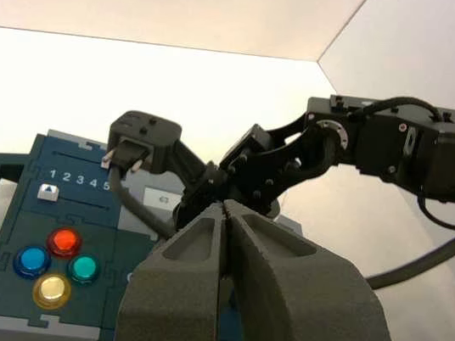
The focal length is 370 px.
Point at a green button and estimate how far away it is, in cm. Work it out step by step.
Location: (84, 265)
Edge pixels: (69, 269), (98, 269)
Apparent span = 98 - 69 = 29 px
Actual span ≈ 2.6 cm
Depth = focal length · actual span / apparent span = 370 · 2.6 / 29 = 33.2 cm
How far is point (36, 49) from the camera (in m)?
0.61
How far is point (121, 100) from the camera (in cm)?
62.3
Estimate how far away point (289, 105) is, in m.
0.81
